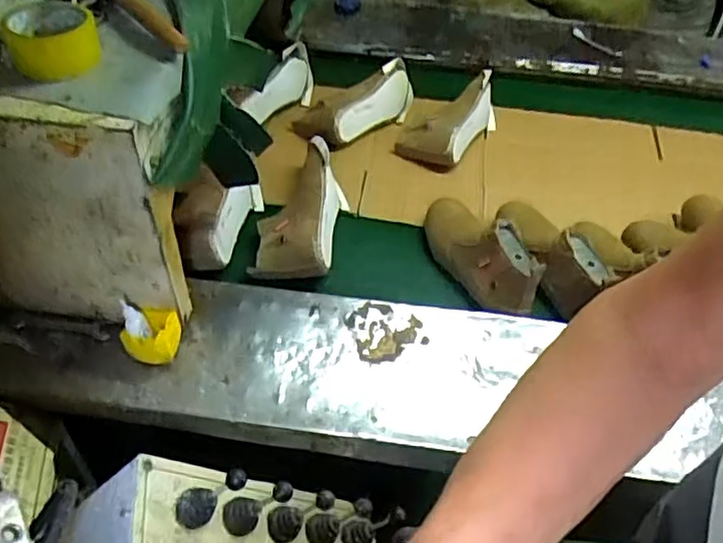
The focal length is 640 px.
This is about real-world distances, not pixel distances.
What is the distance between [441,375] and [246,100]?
67.3cm

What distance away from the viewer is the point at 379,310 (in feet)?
3.107

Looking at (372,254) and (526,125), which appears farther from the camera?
(526,125)

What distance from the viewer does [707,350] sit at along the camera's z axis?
13.56 inches

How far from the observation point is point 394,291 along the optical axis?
1.058 metres

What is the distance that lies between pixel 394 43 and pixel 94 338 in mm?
1008

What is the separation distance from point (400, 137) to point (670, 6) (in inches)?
56.57

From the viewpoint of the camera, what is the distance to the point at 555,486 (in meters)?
0.359

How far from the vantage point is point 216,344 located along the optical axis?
0.908 metres

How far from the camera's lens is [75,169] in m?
0.703

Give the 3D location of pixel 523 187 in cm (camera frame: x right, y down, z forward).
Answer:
(33.2, -17.2, 131.0)

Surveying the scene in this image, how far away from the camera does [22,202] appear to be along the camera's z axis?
0.770m

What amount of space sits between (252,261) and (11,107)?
0.460 meters

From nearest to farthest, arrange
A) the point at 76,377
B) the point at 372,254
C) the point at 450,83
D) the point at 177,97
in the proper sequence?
the point at 177,97
the point at 76,377
the point at 372,254
the point at 450,83

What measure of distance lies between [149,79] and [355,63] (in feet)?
2.816

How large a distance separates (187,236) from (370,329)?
33.7cm

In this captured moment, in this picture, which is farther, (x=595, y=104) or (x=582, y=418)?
(x=595, y=104)

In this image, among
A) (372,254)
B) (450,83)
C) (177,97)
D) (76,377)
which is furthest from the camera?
(450,83)

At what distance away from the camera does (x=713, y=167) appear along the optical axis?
131.2cm

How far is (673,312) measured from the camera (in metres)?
0.350

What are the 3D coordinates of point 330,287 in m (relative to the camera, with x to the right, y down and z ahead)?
(-0.049, 0.025, 1.013)

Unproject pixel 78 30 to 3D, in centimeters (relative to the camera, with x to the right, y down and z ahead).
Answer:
(-31.1, -26.5, 70.2)

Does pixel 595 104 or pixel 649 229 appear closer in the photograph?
pixel 649 229
